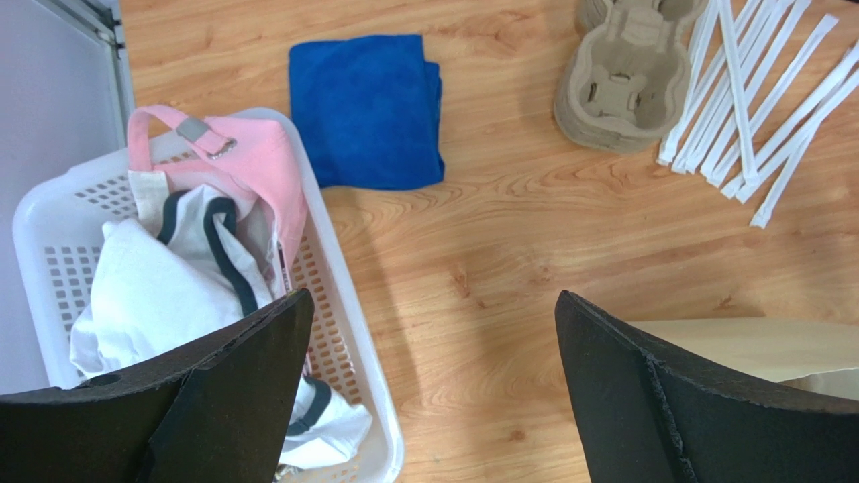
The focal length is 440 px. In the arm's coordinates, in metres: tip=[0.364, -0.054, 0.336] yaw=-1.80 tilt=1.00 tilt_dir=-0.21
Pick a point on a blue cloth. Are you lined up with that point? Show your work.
Blue cloth: at (365, 82)
Spot straight below the gripper: (444, 301)
Error right in the picture ≈ -0.085 m
Error up in the picture ≈ 0.229 m
Picture right, in the arm's axes = (cos(yaw), sin(yaw)) = (cos(-1.80), sin(-1.80)) = (-0.227, -0.974)
Picture up, in the arm's axes = (-sin(yaw), cos(yaw)) = (0.974, -0.227)
Move = error right × picture right + error up × picture up = -0.085 × (-0.227, -0.974) + 0.229 × (0.974, -0.227) = (0.242, 0.031) m
New position = tip + move = (0.364, -0.054) + (0.242, 0.031) = (0.606, -0.023) m
Length of the move = √(0.242² + 0.031²) = 0.244 m
Lined up (within 0.02 m)? 0.244 ≥ 0.02, so no
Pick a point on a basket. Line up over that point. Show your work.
Basket: at (67, 206)
Spot straight below the gripper: (444, 301)
Error right in the picture ≈ -0.346 m
Error up in the picture ≈ 0.082 m
Picture right, in the arm's axes = (cos(yaw), sin(yaw)) = (cos(-1.80), sin(-1.80)) = (-0.227, -0.974)
Picture up, in the arm's axes = (-sin(yaw), cos(yaw)) = (0.974, -0.227)
Move = error right × picture right + error up × picture up = -0.346 × (-0.227, -0.974) + 0.082 × (0.974, -0.227) = (0.158, 0.318) m
New position = tip + move = (0.364, -0.054) + (0.158, 0.318) = (0.522, 0.264) m
Length of the move = √(0.158² + 0.318²) = 0.355 m
Lined up before moving (within 0.02 m)? 0.355 ≥ 0.02, so no
